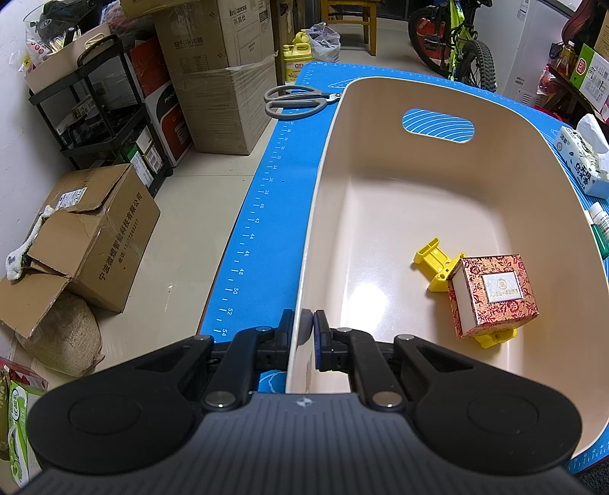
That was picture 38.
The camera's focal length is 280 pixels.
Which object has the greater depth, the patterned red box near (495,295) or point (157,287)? point (157,287)
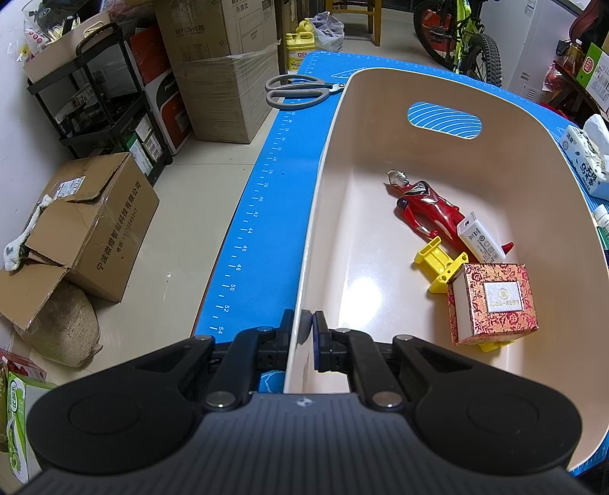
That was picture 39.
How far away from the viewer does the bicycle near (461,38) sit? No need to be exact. 768 mm
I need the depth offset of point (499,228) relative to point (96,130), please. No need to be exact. -417 mm
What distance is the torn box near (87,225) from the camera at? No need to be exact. 571 mm
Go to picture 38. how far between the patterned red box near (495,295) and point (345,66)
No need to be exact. 532 mm
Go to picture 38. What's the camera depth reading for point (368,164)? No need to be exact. 304 mm
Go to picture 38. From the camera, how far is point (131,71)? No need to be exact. 643 mm
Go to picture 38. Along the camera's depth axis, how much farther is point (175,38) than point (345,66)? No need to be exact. 134 mm
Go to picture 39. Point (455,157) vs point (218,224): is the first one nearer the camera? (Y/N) Y
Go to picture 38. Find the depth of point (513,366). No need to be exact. 183 mm
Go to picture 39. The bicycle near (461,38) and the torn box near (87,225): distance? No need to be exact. 1421 mm
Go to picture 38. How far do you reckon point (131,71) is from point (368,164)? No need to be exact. 849 mm
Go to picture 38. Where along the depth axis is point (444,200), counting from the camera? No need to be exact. 298 mm
